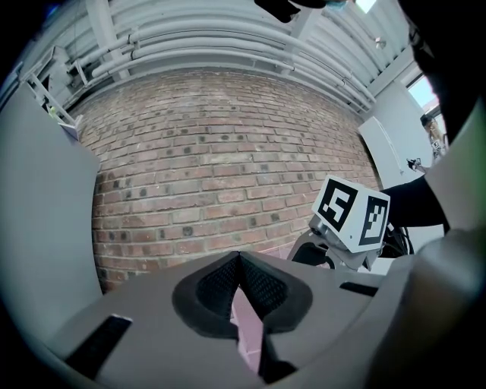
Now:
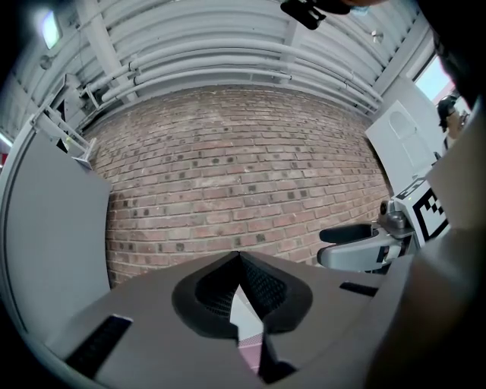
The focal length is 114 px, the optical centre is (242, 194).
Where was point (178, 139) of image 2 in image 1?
[181, 113]
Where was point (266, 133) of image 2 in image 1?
[273, 116]
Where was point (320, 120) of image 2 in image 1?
[319, 112]
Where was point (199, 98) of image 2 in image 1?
[201, 77]
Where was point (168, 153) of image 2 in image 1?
[170, 127]
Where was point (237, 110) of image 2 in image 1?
[243, 92]
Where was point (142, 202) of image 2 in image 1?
[137, 181]
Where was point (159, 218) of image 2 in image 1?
[160, 198]
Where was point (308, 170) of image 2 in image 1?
[313, 155]
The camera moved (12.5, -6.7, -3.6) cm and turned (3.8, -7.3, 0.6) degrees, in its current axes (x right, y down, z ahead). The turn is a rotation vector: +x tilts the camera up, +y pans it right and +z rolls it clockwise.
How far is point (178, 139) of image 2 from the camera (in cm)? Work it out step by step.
In image 1: (181, 113)
Lens distortion: too large to triangulate
Estimated depth ≈ 63.2 cm
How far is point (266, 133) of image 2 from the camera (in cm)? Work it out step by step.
In image 1: (273, 116)
Lens distortion: too large to triangulate
Estimated depth ≈ 69.5 cm
